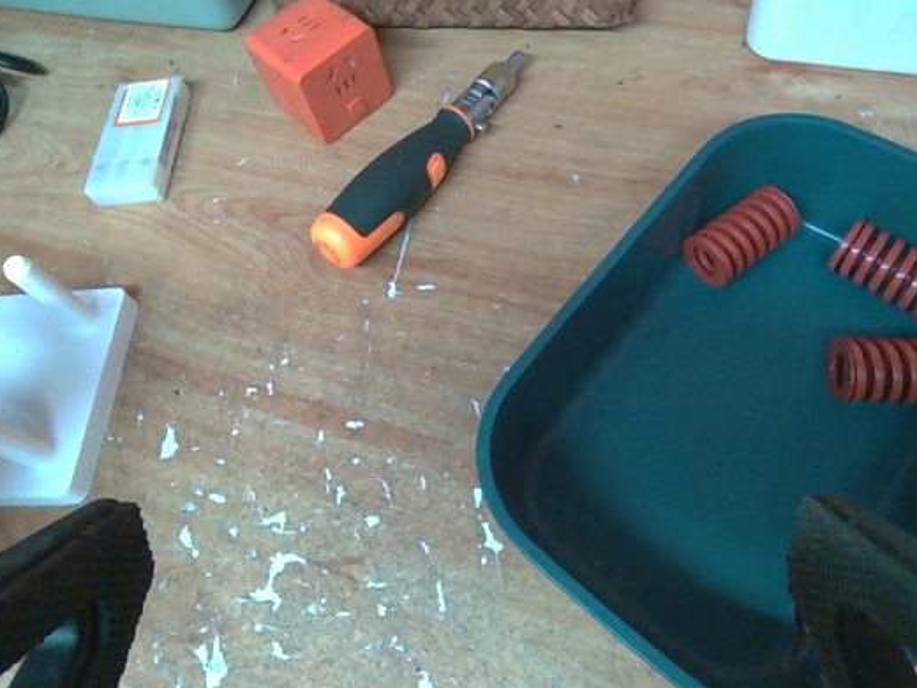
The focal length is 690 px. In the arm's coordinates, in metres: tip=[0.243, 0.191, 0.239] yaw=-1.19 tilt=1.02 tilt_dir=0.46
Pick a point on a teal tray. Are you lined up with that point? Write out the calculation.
Teal tray: at (600, 403)
Where the gripper would land, going straight down: (542, 647)
Gap right in the image: about 0.033 m
Gap up in the image: about 0.105 m
Image right, in the arm's axes = (cos(yaw), sin(yaw)) = (cos(-1.19), sin(-1.19)) = (0.372, -0.928)
Image up, in the arm's axes = (-sin(yaw), cos(yaw)) = (0.928, 0.372)
Move = gap right * image right + gap up * image up = 0.033 * (0.372, -0.928) + 0.105 * (0.928, 0.372) = (0.110, 0.008) m
New position = tip + move = (0.243, 0.191) + (0.110, 0.008) = (0.353, 0.199) m
Length of the move = sqrt(0.110^2 + 0.008^2) = 0.110 m
Lined up (within 0.02 m)? 0.110 >= 0.02, so no
